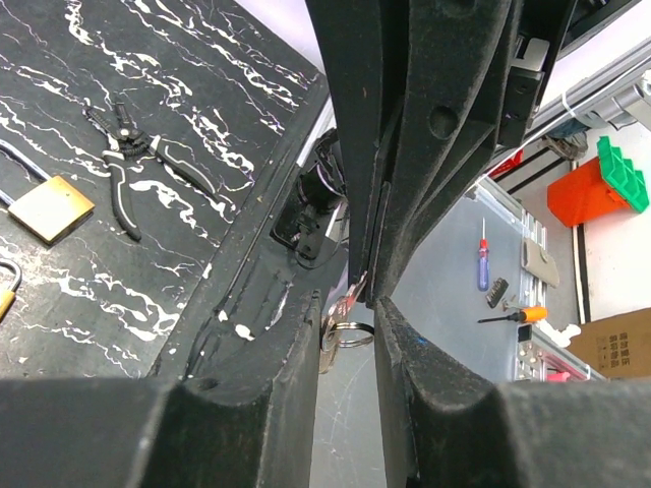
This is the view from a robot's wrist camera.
Input: If the end effector travels 10 centimeters straight along where it's pointed, does it stop short of the padlock located at (54, 207)? Write 1 for yes and 0 for no.
Output: 1
Input: Give me the side offset to the padlock located at (54, 207), measured from the fingertips.
Output: left: 28.4 centimeters
